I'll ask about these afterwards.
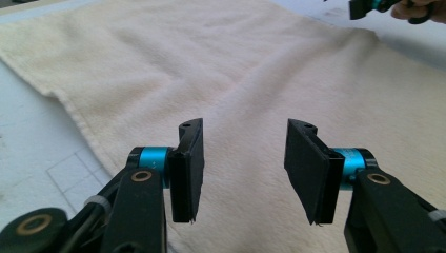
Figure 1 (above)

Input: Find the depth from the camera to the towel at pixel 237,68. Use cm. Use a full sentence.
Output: Looking through the camera, the towel at pixel 237,68 is about 24.8 cm away.
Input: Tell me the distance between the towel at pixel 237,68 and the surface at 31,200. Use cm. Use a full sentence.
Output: The actual distance between the towel at pixel 237,68 and the surface at 31,200 is close to 20.3 cm.
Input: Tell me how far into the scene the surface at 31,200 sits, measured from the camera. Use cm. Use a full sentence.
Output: The z-distance from the camera to the surface at 31,200 is 14.0 cm.
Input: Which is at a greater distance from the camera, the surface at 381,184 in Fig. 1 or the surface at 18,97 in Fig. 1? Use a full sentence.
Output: Between the surface at 18,97 in Fig. 1 and the surface at 381,184 in Fig. 1, the one that lies farther from the camera is the surface at 18,97 in Fig. 1.
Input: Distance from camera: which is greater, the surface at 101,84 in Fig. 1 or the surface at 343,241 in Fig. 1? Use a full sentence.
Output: Given the surface at 101,84 in Fig. 1 and the surface at 343,241 in Fig. 1, the farther one from the lens is the surface at 101,84 in Fig. 1.
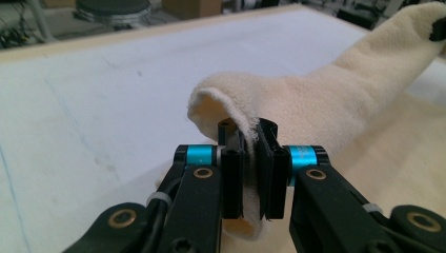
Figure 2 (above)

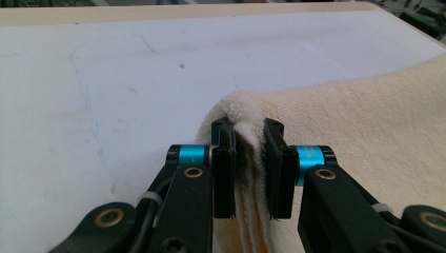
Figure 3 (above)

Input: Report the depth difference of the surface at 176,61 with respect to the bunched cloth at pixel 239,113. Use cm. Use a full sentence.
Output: In this image, the surface at 176,61 is behind the bunched cloth at pixel 239,113 by roughly 12.5 cm.
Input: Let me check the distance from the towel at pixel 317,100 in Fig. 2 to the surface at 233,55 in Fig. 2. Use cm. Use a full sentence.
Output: Going straight from the towel at pixel 317,100 in Fig. 2 to the surface at 233,55 in Fig. 2 covers 20.9 cm.
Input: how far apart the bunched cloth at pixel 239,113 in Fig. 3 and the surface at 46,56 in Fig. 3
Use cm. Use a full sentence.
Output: Measured in 3D, the distance from the bunched cloth at pixel 239,113 in Fig. 3 to the surface at 46,56 in Fig. 3 is 19.6 cm.
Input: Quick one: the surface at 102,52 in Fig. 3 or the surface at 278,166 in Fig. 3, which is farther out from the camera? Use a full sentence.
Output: For the surface at 278,166 in Fig. 3 versus the surface at 102,52 in Fig. 3, the deeper object is the surface at 102,52 in Fig. 3.
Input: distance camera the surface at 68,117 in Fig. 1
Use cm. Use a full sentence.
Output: From where the picture was taken, the surface at 68,117 in Fig. 1 is about 18.7 cm away.
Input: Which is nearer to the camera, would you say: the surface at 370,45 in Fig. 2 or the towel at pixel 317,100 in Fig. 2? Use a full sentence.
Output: Checking the surface at 370,45 in Fig. 2 against the towel at pixel 317,100 in Fig. 2, the one with less depth is the towel at pixel 317,100 in Fig. 2.
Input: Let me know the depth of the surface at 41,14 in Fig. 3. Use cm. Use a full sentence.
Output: From where the picture was taken, the surface at 41,14 in Fig. 3 is about 24.3 cm away.
